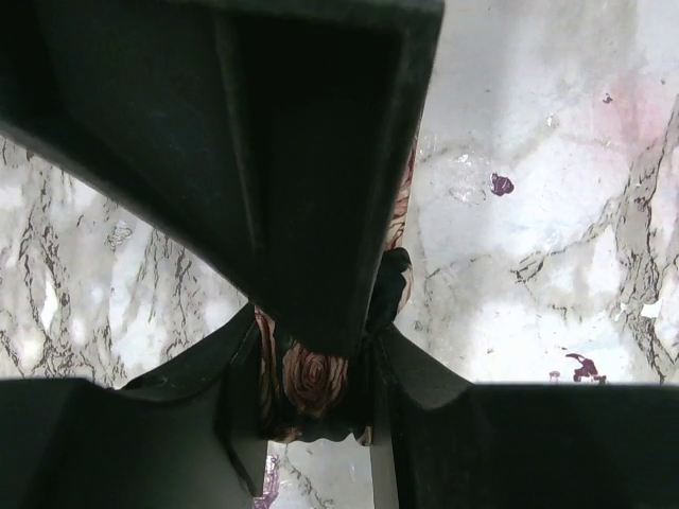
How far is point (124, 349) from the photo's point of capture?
15.5 centimetres

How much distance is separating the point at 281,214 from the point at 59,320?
132 millimetres

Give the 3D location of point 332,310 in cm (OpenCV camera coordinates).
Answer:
(-0.2, 1.1, 8.8)

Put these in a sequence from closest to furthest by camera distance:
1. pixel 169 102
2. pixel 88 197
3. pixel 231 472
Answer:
1. pixel 169 102
2. pixel 231 472
3. pixel 88 197

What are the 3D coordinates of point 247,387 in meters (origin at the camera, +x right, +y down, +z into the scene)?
(-0.021, 0.028, 0.092)

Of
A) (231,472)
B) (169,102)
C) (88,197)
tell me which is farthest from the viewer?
(88,197)

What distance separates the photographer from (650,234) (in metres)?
0.155

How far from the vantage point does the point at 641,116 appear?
15.1cm

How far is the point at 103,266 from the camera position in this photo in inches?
6.01

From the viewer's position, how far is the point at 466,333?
157mm

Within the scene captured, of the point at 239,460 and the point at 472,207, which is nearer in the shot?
the point at 239,460

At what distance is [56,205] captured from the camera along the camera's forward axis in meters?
0.150

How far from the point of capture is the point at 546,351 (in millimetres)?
158

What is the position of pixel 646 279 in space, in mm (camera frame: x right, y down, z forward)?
(116, 8, 157)

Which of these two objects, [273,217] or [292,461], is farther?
[292,461]

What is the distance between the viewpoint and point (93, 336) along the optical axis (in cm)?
15.5

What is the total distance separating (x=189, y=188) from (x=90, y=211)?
0.105 meters

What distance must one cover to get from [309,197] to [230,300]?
0.327ft

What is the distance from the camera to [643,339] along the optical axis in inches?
6.24

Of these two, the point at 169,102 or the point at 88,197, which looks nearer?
the point at 169,102

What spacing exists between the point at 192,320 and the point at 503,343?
0.118 meters

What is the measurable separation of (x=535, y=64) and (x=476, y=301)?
89 mm
